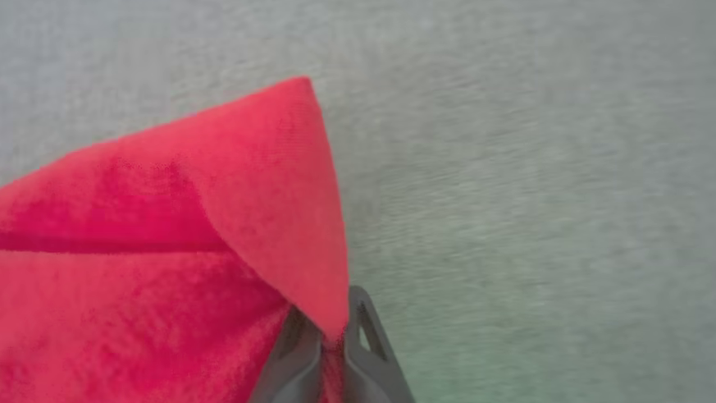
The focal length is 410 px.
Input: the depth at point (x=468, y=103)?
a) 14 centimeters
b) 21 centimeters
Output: a)
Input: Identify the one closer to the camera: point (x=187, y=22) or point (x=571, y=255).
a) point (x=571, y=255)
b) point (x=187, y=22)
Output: a)
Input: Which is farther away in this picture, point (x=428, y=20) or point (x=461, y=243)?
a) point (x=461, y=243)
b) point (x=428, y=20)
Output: b)
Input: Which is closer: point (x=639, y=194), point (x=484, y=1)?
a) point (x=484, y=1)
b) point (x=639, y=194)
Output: b)
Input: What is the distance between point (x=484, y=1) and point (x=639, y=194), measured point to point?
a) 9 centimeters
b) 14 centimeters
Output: a)
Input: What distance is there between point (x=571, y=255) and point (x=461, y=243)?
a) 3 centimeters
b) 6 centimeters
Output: a)
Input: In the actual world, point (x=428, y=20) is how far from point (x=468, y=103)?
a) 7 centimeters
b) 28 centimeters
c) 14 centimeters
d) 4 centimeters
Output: d)
